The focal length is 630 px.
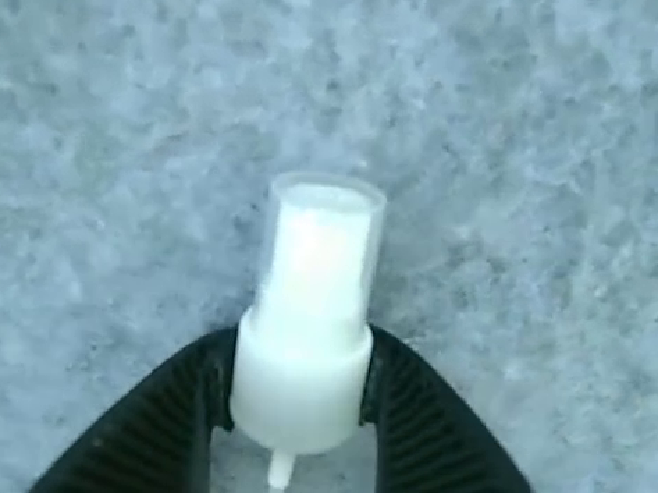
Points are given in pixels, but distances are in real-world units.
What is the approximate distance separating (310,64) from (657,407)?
0.365 feet

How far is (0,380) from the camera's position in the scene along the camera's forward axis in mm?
113

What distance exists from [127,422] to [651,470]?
0.127m

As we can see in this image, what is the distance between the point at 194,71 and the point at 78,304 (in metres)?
0.046

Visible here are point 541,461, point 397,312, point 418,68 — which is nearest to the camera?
point 418,68

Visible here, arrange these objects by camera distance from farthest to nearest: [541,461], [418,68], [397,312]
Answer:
[541,461] → [397,312] → [418,68]

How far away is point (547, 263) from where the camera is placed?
118 mm

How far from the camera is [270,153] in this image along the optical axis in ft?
0.324

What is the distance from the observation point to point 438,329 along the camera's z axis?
0.401 feet

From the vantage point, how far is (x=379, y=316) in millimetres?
118

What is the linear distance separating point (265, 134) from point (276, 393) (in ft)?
0.139

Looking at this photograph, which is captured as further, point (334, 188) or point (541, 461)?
point (541, 461)

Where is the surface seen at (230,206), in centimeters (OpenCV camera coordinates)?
(-1.6, -0.7, 10.2)

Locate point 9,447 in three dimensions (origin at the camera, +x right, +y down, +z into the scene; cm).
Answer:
(-6.1, 3.8, 12.1)

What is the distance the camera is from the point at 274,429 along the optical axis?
10.8cm

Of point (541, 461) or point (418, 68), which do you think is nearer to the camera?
point (418, 68)

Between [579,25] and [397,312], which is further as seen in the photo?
[397,312]

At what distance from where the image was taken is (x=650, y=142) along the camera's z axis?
108 millimetres

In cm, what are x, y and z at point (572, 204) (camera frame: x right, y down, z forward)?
(4.3, -0.8, 11.2)

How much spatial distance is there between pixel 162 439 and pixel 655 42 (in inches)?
3.83

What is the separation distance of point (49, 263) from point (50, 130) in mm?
23

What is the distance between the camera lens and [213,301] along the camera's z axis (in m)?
0.110

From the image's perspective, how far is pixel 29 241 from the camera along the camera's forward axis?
0.100 m
